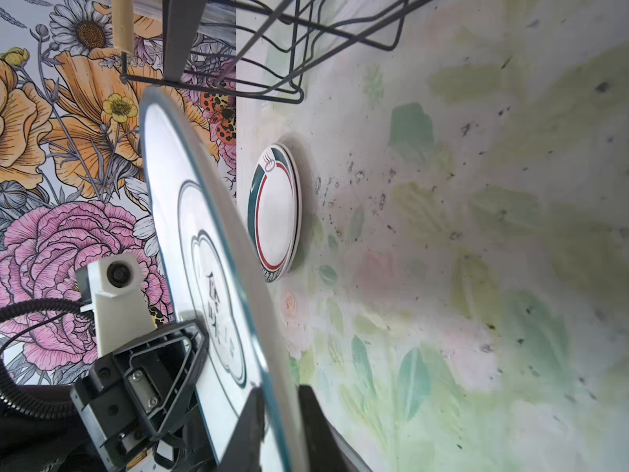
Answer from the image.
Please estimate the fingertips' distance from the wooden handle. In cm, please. 33.9
